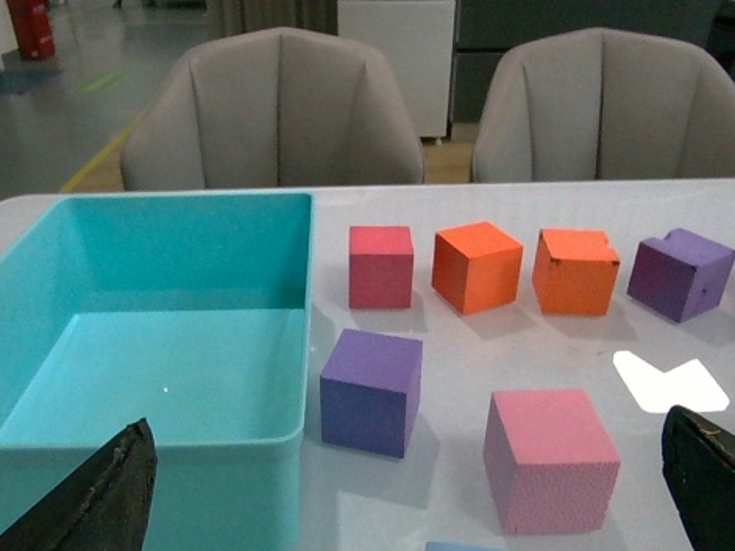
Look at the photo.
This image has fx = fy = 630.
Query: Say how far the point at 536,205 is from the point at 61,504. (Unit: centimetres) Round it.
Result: 82
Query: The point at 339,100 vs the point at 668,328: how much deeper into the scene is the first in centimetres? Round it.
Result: 50
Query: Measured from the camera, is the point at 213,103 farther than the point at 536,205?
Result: Yes.
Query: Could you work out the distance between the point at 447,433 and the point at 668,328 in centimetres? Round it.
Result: 26
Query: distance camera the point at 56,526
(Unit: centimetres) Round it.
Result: 7
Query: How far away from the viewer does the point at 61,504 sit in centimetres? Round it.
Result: 8
